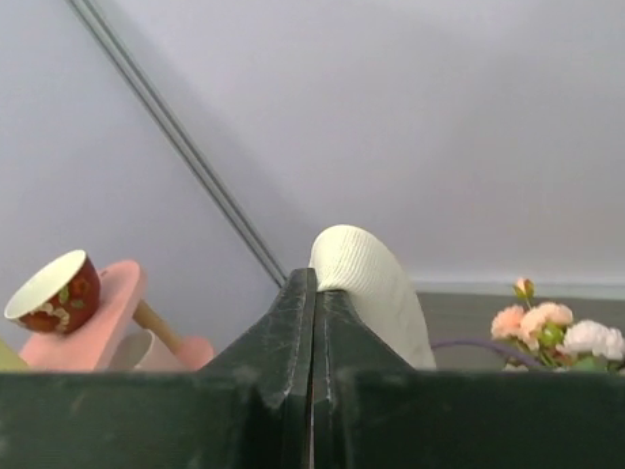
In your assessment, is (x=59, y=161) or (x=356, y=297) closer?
(x=356, y=297)

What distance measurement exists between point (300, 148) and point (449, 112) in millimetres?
283

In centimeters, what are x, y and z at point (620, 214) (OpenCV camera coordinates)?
(40.0, -2.6, 67.8)

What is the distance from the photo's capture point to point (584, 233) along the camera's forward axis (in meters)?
0.726

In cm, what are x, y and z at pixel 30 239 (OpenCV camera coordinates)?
(-44.4, 0.8, 84.3)

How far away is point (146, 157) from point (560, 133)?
0.708 meters

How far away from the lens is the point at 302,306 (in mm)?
114

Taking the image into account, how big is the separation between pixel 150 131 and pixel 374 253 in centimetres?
93.5

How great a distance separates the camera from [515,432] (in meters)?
0.032

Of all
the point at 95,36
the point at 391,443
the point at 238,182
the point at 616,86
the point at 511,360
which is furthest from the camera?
the point at 238,182

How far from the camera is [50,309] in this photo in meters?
0.618

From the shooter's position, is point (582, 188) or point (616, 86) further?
point (582, 188)

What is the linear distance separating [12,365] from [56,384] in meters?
0.600

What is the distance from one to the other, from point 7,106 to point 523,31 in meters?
0.746

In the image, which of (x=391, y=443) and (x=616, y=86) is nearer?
(x=391, y=443)

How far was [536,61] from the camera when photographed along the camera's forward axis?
0.601 m

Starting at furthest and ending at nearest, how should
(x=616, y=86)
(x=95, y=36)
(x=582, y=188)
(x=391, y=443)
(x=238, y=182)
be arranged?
(x=238, y=182), (x=95, y=36), (x=582, y=188), (x=616, y=86), (x=391, y=443)

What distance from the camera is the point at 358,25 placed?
687 millimetres

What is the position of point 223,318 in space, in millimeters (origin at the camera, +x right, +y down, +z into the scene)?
(-184, 174, 1113)

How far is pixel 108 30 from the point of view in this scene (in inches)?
36.58

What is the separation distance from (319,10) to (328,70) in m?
0.087

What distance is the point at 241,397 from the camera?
4.0 cm

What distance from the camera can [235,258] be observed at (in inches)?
44.82
